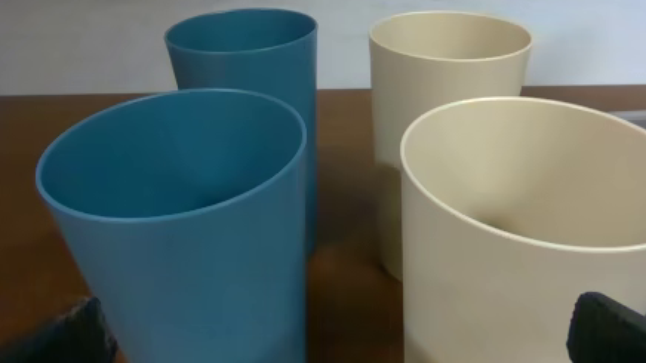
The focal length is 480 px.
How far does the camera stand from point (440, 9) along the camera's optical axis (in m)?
0.56

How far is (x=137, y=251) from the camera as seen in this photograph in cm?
13.6

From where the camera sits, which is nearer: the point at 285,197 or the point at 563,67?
the point at 285,197

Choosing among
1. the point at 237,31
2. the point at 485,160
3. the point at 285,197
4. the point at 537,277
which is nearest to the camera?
the point at 537,277

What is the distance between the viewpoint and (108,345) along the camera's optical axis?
10.0 centimetres

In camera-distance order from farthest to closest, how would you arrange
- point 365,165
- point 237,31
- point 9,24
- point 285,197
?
point 9,24 → point 365,165 → point 237,31 → point 285,197

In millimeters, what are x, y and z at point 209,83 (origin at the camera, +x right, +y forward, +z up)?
(-59, 253, 52)

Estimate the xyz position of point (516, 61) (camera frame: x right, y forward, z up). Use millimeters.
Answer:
(95, 228, 59)

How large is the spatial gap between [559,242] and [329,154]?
30.5 centimetres

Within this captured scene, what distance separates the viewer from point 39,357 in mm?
77

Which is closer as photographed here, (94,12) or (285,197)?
(285,197)

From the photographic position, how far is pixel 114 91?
2.113ft

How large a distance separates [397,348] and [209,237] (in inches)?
7.50

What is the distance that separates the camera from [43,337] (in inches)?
3.11

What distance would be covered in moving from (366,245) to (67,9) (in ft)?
1.58

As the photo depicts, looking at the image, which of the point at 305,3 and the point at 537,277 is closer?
the point at 537,277

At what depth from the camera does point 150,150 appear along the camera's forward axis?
201mm

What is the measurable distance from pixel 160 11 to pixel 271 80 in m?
0.40

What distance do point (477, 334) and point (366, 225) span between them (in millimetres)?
247

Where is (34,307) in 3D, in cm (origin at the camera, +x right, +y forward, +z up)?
(-19.2, 33.3, -8.3)

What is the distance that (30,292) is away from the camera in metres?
0.34

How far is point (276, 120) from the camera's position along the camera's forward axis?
0.18m

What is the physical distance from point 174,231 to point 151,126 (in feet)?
0.26
